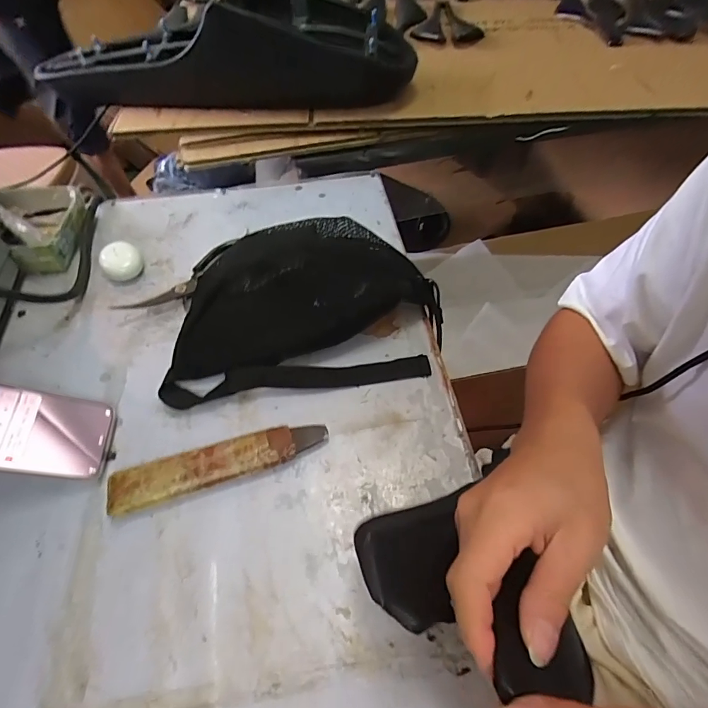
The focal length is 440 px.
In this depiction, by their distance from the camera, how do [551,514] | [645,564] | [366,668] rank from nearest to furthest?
[551,514], [366,668], [645,564]

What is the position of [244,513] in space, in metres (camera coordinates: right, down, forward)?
(-0.093, 0.136, 0.376)

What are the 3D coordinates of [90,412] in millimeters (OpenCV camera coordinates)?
(-246, 54, 410)

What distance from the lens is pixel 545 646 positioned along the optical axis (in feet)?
0.724

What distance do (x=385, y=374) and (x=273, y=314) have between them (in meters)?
0.129

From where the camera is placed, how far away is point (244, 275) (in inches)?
17.27

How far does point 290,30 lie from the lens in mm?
570

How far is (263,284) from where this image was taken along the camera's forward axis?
443 millimetres

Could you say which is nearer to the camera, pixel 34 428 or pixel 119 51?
pixel 34 428

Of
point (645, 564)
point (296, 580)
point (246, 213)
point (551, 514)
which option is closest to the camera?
point (551, 514)

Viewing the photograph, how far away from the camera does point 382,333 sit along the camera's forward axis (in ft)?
1.568

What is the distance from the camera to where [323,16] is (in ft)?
2.245

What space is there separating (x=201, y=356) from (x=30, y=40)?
4.824ft

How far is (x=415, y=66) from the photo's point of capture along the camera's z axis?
0.626 m

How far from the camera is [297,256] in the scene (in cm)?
44.1

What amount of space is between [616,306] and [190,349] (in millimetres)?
399

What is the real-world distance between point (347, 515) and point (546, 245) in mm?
831

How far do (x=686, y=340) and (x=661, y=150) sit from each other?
79.4 cm

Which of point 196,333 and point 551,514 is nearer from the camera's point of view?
point 551,514

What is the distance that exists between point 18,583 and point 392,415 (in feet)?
1.097

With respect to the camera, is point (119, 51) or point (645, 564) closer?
point (645, 564)

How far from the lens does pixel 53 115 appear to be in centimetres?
151.8

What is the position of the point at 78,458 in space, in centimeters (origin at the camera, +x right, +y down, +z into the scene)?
(-24.0, 9.1, 38.3)
